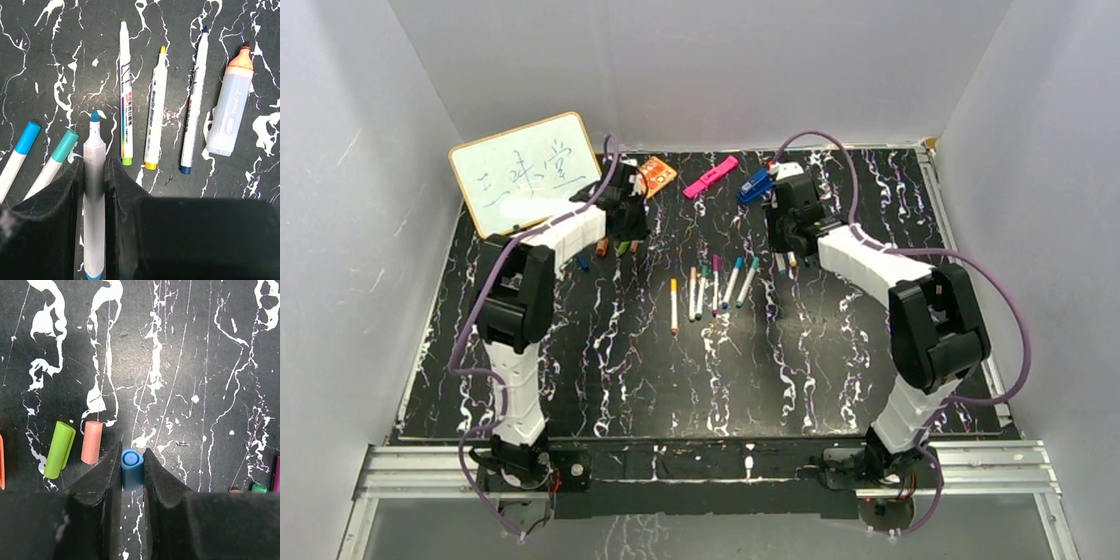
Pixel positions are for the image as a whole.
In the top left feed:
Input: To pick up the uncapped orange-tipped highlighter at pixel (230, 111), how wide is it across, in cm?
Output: About 2.3 cm
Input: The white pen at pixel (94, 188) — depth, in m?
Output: About 0.142 m
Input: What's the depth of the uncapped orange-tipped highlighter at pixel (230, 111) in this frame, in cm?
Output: About 21.3 cm
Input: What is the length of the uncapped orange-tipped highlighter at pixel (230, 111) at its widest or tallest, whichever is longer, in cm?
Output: About 10.0 cm
